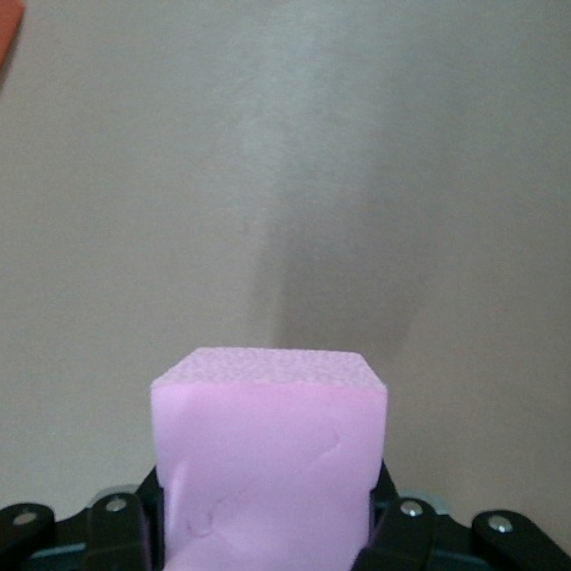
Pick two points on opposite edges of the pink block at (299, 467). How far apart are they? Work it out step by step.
Real size ≈ 5.6 cm
Edges: (157, 467), (379, 467)
Size in pixels = 379 - 157 = 222 px
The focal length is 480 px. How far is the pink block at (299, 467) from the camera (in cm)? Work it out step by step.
Distance from the camera = focal length · real size / size in pixels = 480 · 5.6 / 222 = 12.1 cm
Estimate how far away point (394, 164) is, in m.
0.25
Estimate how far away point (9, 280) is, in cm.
25.2
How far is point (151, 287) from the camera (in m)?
0.25
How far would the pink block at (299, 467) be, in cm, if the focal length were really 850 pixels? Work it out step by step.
Distance from the camera = focal length · real size / size in pixels = 850 · 5.6 / 222 = 21.4 cm
